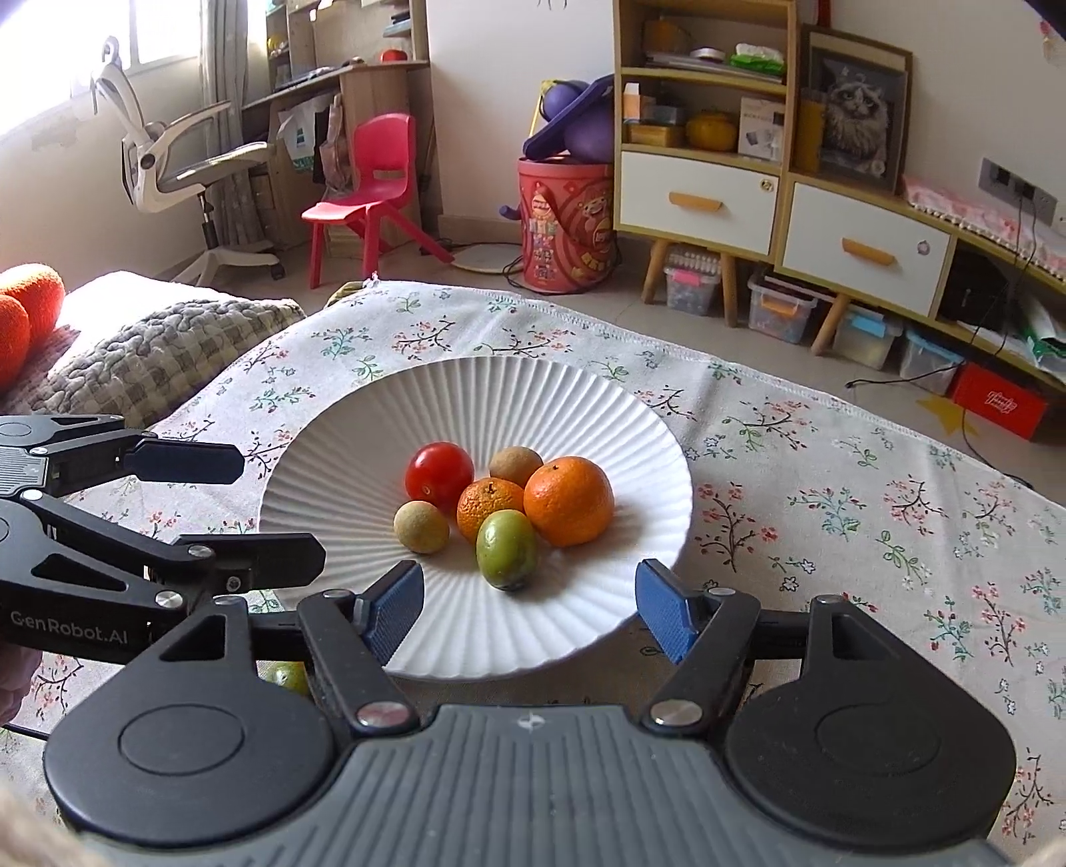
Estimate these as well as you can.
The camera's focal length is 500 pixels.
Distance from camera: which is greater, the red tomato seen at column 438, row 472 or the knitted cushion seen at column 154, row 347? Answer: knitted cushion
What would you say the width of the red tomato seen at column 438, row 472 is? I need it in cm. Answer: 3.2
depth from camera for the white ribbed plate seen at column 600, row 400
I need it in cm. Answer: 27.9
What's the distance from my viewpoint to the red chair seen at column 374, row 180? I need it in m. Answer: 1.315
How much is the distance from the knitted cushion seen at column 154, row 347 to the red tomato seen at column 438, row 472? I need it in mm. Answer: 351
